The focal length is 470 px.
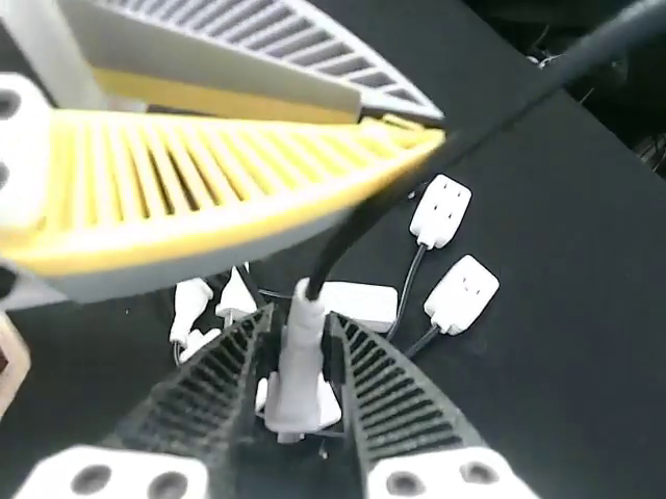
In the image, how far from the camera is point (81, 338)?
0.850ft

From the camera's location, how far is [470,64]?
43.6 centimetres

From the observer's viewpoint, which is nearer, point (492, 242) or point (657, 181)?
point (492, 242)

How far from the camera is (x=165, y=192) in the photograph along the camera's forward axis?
0.070 meters

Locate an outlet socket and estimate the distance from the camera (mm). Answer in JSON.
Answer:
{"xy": [439, 211], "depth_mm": 334}

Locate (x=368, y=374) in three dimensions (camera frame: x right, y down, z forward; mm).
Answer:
(9, 28, 100)

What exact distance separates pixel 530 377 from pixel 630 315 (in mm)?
106

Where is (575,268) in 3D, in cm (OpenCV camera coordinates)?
(18.8, 2.0, 35.7)

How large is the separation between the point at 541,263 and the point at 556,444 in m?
0.126

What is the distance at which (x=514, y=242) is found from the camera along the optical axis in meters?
0.355

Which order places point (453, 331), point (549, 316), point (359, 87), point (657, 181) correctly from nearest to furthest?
point (359, 87) → point (453, 331) → point (549, 316) → point (657, 181)

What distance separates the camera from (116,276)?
0.213ft

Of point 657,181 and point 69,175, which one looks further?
point 657,181

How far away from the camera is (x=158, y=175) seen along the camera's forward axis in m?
0.071

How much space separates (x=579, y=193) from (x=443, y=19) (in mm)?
208

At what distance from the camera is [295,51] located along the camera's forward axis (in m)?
0.085

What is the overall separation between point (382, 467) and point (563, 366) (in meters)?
0.290

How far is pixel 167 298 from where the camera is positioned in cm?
27.8
